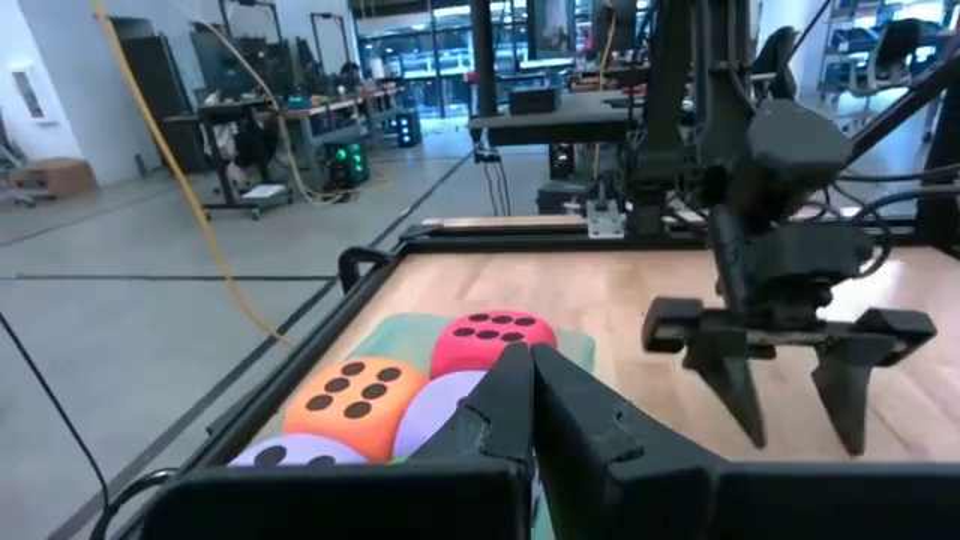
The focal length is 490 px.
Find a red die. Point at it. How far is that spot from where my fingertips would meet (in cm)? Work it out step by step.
Where the fingertips would meet: at (529, 359), depth ≈ 11.0 cm
Red die: at (477, 335), depth ≈ 34.4 cm
Forward = object depth - fingertip depth = 34.4 - 11.0 = 23.4 cm
Right of the fingertips ≈ -1.5 cm
Down from the fingertips ≈ 2.4 cm
Distance = √(forward² + right² + down²) = √(23.4² + (-1.5)² + 2.4²) = 23.6 cm
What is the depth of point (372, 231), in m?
3.51
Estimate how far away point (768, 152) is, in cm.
32.2
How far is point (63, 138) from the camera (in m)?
5.08
